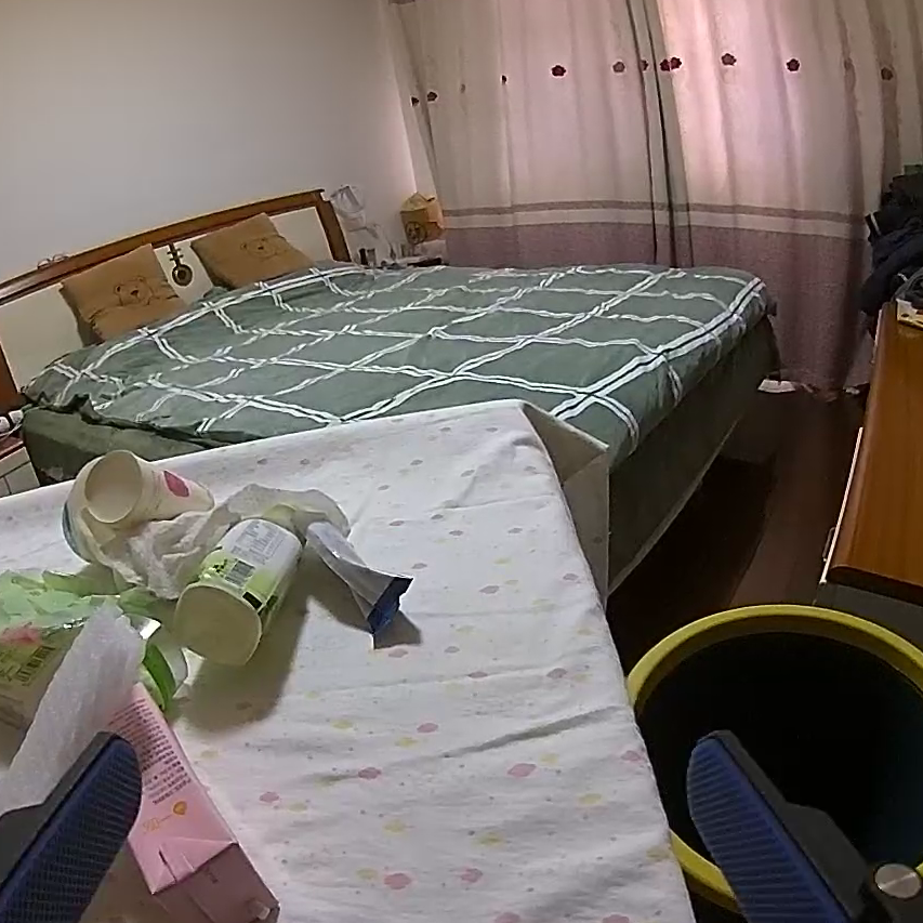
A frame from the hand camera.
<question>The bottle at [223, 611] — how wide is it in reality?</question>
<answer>For the bottle at [223, 611], the width is 46 millimetres.</answer>
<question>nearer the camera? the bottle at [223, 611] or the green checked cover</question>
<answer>Of the bottle at [223, 611] and the green checked cover, the lower depth value goes to the bottle.</answer>
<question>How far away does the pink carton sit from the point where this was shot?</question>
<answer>The pink carton has a depth from the camera of 212 millimetres.</answer>
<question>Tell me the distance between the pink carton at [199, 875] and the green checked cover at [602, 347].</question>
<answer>The estimated distance from the green checked cover at [602, 347] to the pink carton at [199, 875] is 1376 millimetres.</answer>
